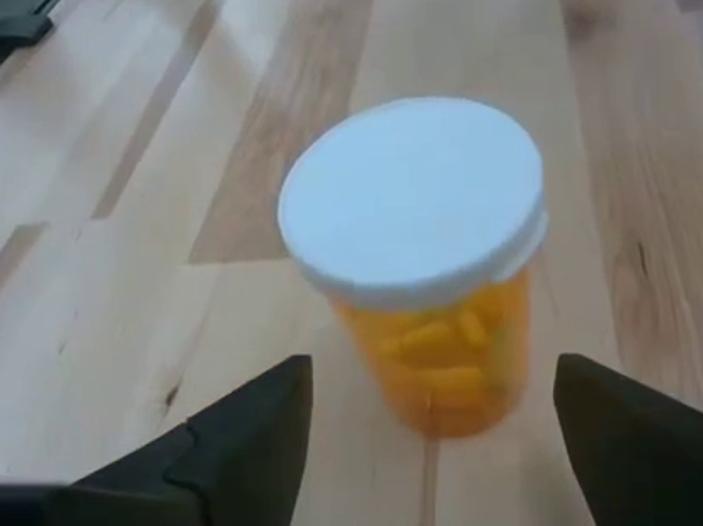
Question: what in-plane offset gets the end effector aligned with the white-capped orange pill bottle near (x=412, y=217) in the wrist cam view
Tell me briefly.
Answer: Approximately 0.6cm to the left and 3.4cm up.

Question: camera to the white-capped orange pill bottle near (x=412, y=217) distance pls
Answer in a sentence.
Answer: It's roughly 8.8cm from the lens.

